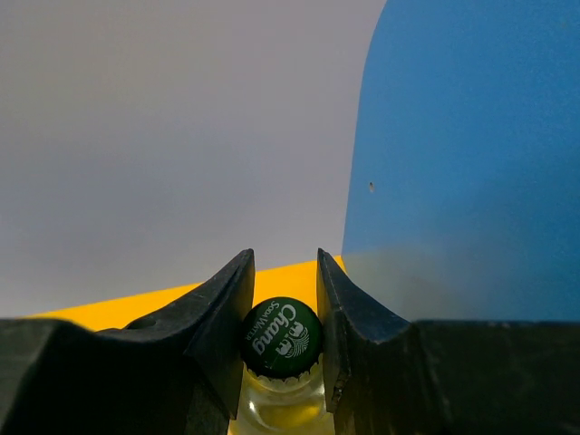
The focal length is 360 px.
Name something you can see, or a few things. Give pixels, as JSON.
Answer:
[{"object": "clear green-capped bottle", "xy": [280, 337]}]

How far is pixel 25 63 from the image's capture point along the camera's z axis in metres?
0.163

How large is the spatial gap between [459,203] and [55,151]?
207 millimetres

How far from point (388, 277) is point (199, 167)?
134 mm

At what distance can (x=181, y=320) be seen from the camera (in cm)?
7.7

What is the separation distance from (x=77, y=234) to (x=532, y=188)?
26.3 centimetres

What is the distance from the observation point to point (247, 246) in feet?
0.949

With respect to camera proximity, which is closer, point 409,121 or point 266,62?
point 409,121

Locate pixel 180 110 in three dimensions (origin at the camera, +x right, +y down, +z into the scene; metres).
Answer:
(-0.064, -0.058, 0.194)

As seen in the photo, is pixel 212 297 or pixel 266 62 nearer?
pixel 212 297

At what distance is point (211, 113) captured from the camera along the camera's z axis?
0.199m

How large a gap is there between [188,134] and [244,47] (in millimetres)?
59

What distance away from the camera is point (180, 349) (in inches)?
2.39

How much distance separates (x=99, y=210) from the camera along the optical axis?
0.764 ft

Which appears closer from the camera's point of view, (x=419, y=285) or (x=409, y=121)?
(x=409, y=121)

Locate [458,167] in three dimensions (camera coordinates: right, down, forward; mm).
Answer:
(54, -16, 119)

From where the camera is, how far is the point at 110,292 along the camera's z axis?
11.71 inches

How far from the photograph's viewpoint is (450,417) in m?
0.029
